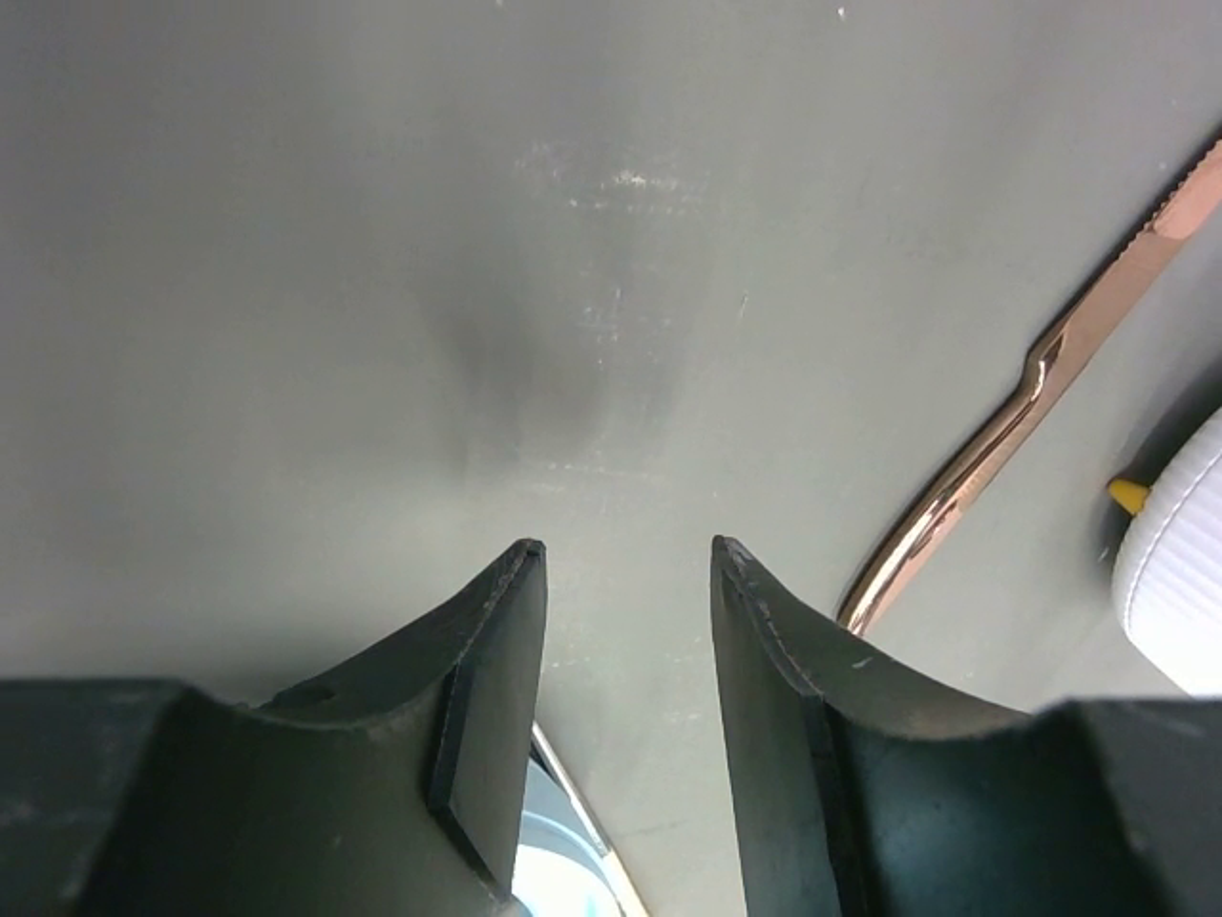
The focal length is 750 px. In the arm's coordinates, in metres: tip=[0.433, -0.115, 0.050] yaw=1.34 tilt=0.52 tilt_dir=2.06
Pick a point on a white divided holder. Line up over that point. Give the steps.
White divided holder: at (1169, 564)
Going straight down, the gripper lands at: (575, 481)
Gap right in the picture: about 0.189 m
Gap up in the picture: about -0.060 m
Picture right, in the arm's axes = (cos(yaw), sin(yaw)) = (cos(1.34), sin(1.34)) = (0.229, 0.973)
Picture up, in the arm's axes = (-sin(yaw), cos(yaw)) = (-0.973, 0.229)
Move = gap right * picture right + gap up * picture up = 0.189 * (0.229, 0.973) + (-0.060) * (-0.973, 0.229) = (0.102, 0.170) m
New position = tip + move = (0.433, -0.115) + (0.102, 0.170) = (0.535, 0.055) m
Distance to move = sqrt(0.102^2 + 0.170^2) = 0.198 m
Lined up to begin with (within 0.02 m)? 0.198 >= 0.02, so no
